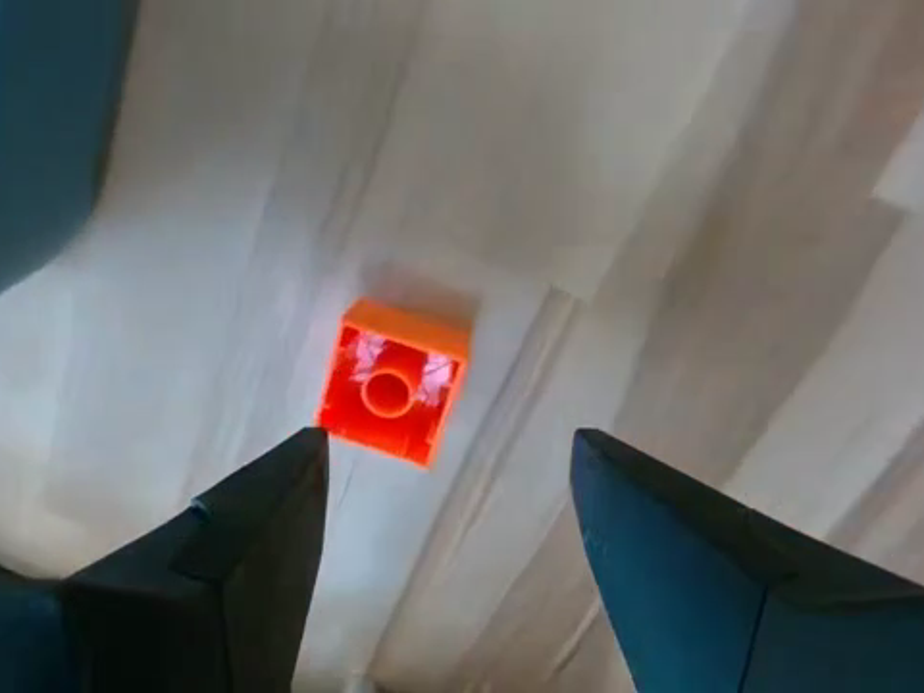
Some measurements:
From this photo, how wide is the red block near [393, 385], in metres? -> 0.033 m
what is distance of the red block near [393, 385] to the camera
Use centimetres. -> 15.7 cm
